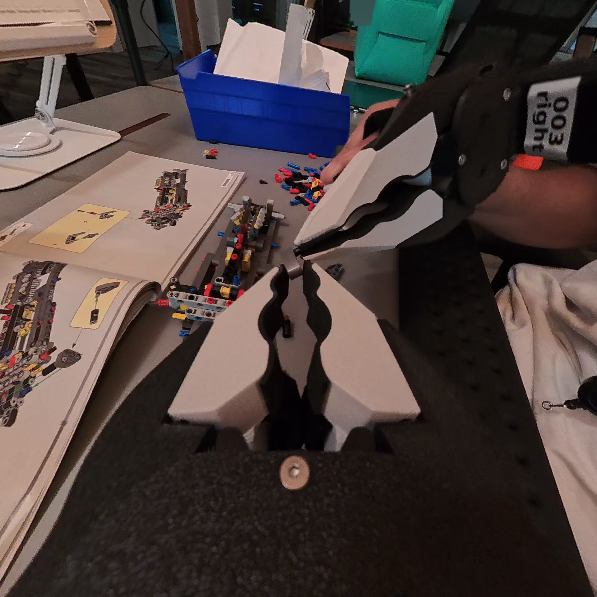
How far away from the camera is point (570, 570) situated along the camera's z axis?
0.432 ft

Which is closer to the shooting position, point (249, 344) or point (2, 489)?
point (249, 344)

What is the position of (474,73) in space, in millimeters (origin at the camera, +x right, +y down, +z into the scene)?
(97, -123, 138)

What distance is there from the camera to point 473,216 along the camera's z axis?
0.31 m

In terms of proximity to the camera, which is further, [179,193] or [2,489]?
[179,193]

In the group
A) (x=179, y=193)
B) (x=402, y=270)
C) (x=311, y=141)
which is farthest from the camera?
(x=311, y=141)

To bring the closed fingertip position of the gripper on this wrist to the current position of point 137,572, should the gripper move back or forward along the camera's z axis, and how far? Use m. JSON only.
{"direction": "back", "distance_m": 0.114}

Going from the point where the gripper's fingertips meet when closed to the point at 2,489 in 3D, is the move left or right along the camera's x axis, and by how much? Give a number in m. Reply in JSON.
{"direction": "left", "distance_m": 0.164}

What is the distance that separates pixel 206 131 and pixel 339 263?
386 mm

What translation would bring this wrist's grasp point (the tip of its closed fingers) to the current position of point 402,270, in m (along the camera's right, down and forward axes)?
(0.120, -0.018, 0.136)

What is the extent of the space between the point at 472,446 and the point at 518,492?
0.513 feet

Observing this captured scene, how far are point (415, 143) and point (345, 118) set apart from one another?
36.7cm

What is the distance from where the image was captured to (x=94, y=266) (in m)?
0.24

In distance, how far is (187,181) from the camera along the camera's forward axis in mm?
370

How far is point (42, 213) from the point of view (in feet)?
0.94

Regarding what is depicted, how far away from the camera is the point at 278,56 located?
495 millimetres

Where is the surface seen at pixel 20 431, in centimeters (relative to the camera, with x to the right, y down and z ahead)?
(-17.1, 8.2, 15.4)

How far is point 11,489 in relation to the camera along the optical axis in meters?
0.14

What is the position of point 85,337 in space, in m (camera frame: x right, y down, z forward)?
(-0.155, 0.029, 0.182)

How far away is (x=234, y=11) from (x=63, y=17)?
674.0 centimetres

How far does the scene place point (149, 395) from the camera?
0.07 meters

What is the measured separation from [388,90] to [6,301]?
49.11 inches

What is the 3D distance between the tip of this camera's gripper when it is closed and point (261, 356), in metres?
0.08

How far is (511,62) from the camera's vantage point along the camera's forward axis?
0.87 m

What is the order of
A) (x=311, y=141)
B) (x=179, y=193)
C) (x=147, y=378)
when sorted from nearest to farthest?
1. (x=147, y=378)
2. (x=179, y=193)
3. (x=311, y=141)

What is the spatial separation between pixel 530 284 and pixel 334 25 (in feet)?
15.13
